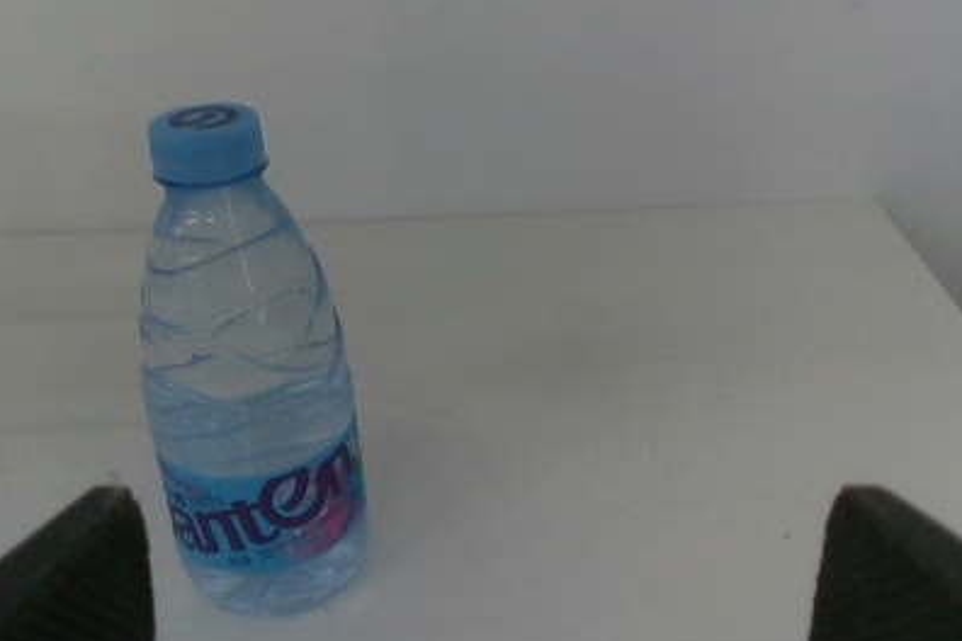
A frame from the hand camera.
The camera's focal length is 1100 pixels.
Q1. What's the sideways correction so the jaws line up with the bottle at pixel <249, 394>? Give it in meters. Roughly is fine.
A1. 0.06 m left

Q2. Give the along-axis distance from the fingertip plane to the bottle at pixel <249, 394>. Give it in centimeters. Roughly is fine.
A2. 19 cm

